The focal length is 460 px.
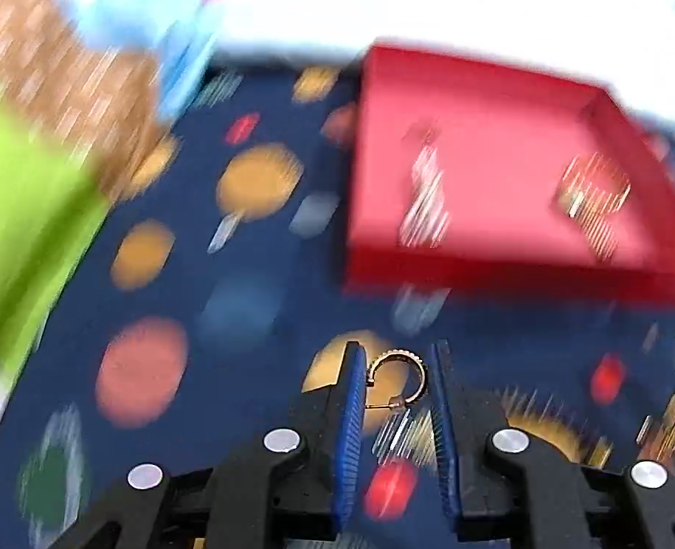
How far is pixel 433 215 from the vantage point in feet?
0.941

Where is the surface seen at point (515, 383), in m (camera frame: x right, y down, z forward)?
(0.092, 0.059, 0.223)

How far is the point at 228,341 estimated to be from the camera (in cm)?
23.1

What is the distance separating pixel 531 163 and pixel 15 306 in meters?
0.385

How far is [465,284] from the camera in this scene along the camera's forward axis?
243 millimetres

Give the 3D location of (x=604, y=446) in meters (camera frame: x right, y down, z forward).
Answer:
(0.138, 0.096, 0.199)

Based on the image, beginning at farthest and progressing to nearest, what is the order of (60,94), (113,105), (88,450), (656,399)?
(113,105) > (60,94) > (656,399) > (88,450)

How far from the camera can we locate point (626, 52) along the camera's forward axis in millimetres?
476

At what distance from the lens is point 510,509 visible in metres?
0.063

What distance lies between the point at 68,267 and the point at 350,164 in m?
0.209

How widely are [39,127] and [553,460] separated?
0.318 meters

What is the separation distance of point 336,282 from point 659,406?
0.208 m

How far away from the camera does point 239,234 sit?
277 mm

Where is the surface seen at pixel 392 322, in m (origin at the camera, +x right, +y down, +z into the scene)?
(0.029, 0.026, 0.244)

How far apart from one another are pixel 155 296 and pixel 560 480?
23.2 cm

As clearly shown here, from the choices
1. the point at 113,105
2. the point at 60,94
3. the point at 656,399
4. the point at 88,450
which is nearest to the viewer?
the point at 88,450

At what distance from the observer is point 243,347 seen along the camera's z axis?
9.04 inches

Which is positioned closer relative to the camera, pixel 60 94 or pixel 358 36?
pixel 60 94

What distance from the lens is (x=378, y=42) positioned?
1.167ft

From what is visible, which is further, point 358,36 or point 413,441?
point 358,36

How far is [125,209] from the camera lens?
28.7cm

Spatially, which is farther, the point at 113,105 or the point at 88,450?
the point at 113,105

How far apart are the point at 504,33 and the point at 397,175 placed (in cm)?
27.7
